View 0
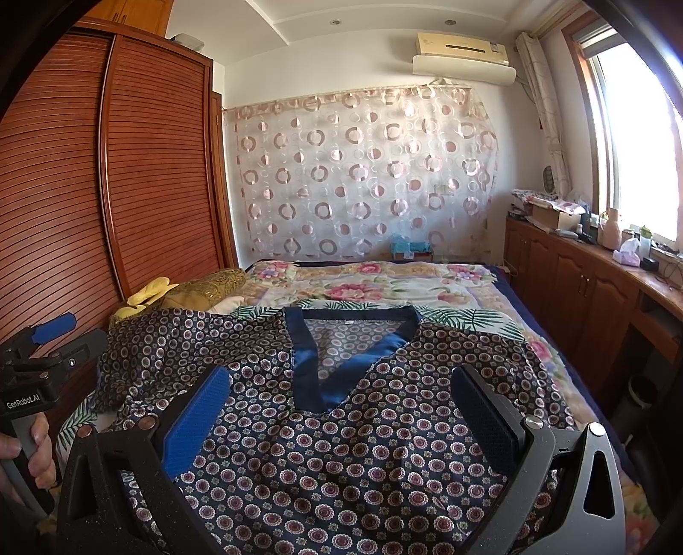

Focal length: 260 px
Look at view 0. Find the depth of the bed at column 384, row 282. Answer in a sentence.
The bed at column 384, row 282 is at a depth of 1.31 m.
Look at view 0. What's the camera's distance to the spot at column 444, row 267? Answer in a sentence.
The range from the camera to the spot at column 444, row 267 is 1.42 m.
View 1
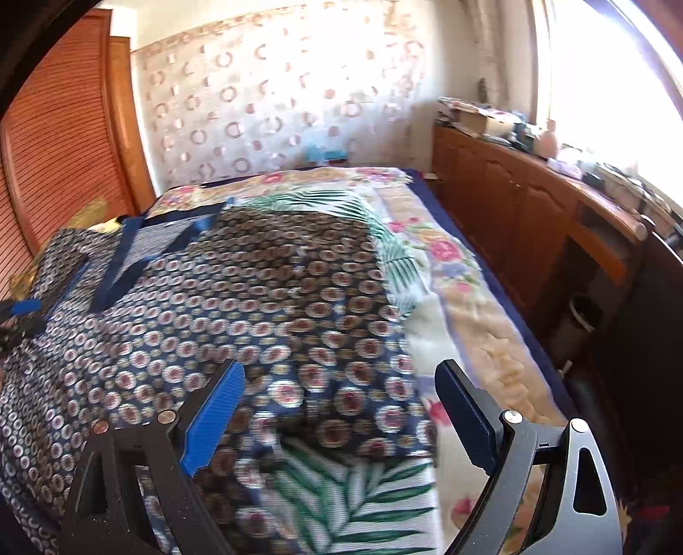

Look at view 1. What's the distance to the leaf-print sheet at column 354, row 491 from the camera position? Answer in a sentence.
Looking through the camera, the leaf-print sheet at column 354, row 491 is about 0.10 m away.
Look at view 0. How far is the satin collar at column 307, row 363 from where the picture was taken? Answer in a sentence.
Seen from the camera, the satin collar at column 307, row 363 lies at a depth of 0.34 m.
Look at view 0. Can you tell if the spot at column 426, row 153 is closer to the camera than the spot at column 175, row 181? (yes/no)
No
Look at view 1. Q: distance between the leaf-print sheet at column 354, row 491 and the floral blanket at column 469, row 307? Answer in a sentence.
The distance of the leaf-print sheet at column 354, row 491 from the floral blanket at column 469, row 307 is about 0.54 m.
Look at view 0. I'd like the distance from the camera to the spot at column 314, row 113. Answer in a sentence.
The distance between the lens and the spot at column 314, row 113 is 1.80 m.
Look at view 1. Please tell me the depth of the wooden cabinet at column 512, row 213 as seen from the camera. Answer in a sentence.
The camera is separated from the wooden cabinet at column 512, row 213 by 1.06 m.
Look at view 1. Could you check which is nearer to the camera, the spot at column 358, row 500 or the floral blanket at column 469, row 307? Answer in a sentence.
Comparing the spot at column 358, row 500 and the floral blanket at column 469, row 307, the smaller distance from the camera belongs to the spot at column 358, row 500.
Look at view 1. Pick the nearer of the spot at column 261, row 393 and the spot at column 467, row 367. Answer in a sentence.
Of the spot at column 261, row 393 and the spot at column 467, row 367, the shallower in depth is the spot at column 261, row 393.
